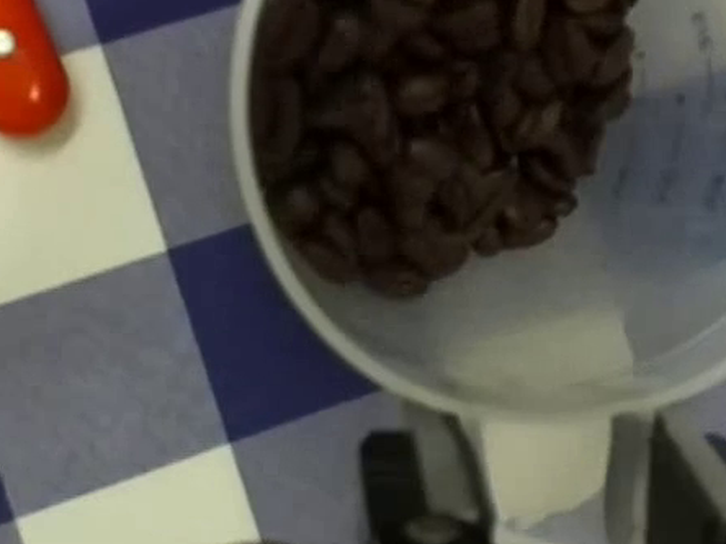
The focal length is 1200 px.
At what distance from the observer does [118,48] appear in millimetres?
232

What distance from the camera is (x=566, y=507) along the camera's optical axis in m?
0.261

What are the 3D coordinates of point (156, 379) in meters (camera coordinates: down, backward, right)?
(0.022, -0.237, -0.041)

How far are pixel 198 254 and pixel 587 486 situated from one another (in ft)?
0.325

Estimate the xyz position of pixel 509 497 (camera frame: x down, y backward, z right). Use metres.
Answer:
(0.049, -0.257, 0.031)

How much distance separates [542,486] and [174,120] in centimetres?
11.0

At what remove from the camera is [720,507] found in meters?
0.136

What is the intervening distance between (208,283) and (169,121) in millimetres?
33

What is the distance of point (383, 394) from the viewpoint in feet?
0.812

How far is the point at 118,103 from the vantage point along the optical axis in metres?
0.233

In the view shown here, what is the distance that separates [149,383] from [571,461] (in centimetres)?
9.3

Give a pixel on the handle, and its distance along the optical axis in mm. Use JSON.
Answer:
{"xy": [555, 477], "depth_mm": 259}

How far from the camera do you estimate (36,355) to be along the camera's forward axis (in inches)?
9.12

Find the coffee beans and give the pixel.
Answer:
(440, 67)

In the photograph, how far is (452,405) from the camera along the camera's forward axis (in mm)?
164

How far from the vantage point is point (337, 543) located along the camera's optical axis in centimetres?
24.7
